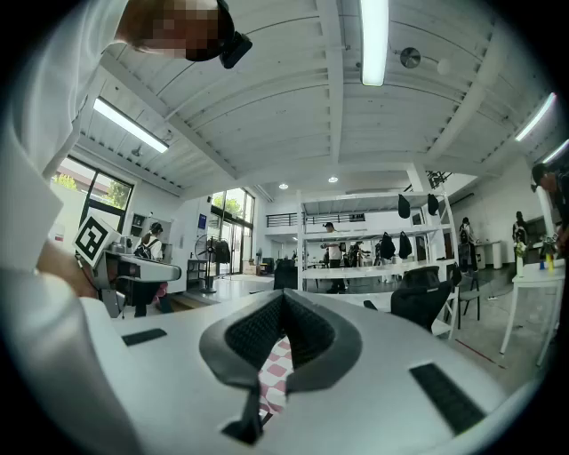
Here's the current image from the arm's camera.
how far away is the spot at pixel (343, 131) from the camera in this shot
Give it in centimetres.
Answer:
About 158.4 centimetres from the camera.
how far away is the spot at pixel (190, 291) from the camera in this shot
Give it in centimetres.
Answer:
About 263.0 centimetres from the camera.
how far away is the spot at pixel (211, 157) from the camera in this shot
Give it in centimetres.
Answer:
About 183.9 centimetres from the camera.
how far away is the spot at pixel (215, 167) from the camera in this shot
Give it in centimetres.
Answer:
About 230.4 centimetres from the camera.
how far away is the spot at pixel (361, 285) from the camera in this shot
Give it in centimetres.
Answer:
About 327.6 centimetres from the camera.
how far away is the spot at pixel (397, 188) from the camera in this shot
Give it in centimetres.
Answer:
About 456.0 centimetres from the camera.
